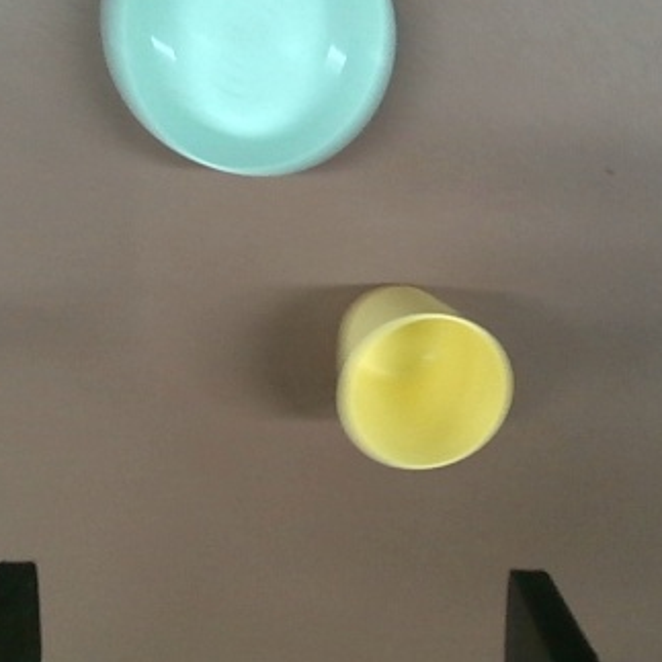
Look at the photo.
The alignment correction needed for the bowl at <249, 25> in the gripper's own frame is 2.6 cm left and 18.1 cm up.
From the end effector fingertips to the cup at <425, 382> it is 25.7 cm.
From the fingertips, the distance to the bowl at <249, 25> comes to 29.8 cm.
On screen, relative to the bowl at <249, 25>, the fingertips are lower.
